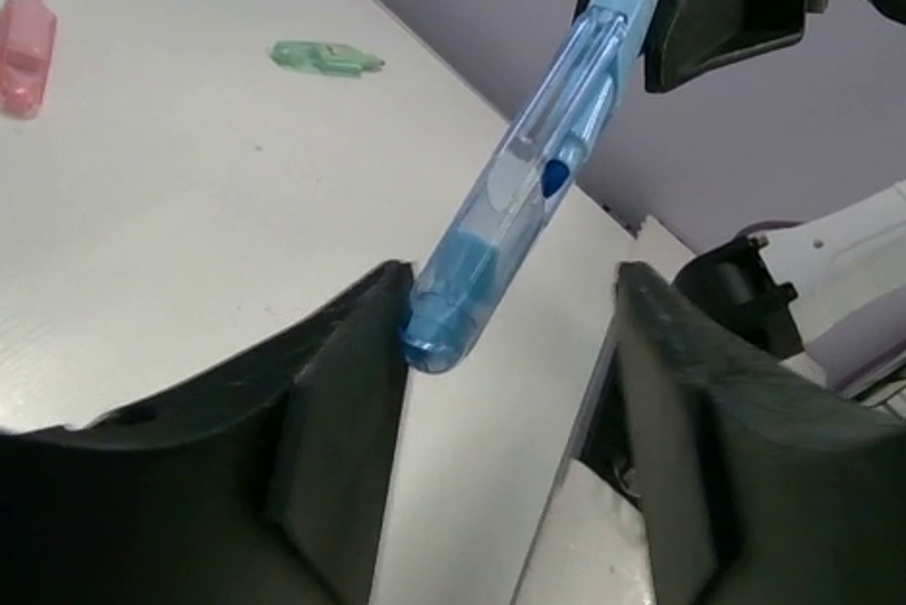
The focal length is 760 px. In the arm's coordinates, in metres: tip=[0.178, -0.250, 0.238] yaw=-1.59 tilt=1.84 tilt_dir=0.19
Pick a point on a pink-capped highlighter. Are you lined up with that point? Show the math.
Pink-capped highlighter: at (28, 26)
Going straight down, the gripper lands at: (512, 274)
Offset right in the image: about -0.195 m
Offset up in the image: about 0.285 m
Image right, in the arm's axes = (cos(yaw), sin(yaw)) = (cos(-1.59), sin(-1.59)) = (-0.019, -1.000)
Image up, in the arm's axes = (-sin(yaw), cos(yaw)) = (1.000, -0.019)
Move = offset right * image right + offset up * image up = -0.195 * (-0.019, -1.000) + 0.285 * (1.000, -0.019) = (0.289, 0.190) m
Target = tip + move = (0.178, -0.250) + (0.289, 0.190) = (0.467, -0.060) m
Length of the move = sqrt(0.289^2 + 0.190^2) = 0.346 m
Lined up (within 0.02 m)? 0.346 >= 0.02, so no
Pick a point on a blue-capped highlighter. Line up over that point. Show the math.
Blue-capped highlighter: at (547, 144)
Going straight down, the gripper lands at: (512, 274)
Offset right in the image: about -0.011 m (measured in the arm's xy plane; from this camera angle, the point appears right of the landing spot)
Offset up in the image: about 0.003 m
Image right, in the arm's axes = (cos(yaw), sin(yaw)) = (cos(-1.59), sin(-1.59)) = (-0.019, -1.000)
Image up, in the arm's axes = (-sin(yaw), cos(yaw)) = (1.000, -0.019)
Move = offset right * image right + offset up * image up = -0.011 * (-0.019, -1.000) + 0.003 * (1.000, -0.019) = (0.003, 0.011) m
Target = tip + move = (0.178, -0.250) + (0.003, 0.011) = (0.181, -0.239) m
Length of the move = sqrt(0.003^2 + 0.011^2) = 0.011 m
Lined up already (within 0.02 m)? 0.011 < 0.02, so yes
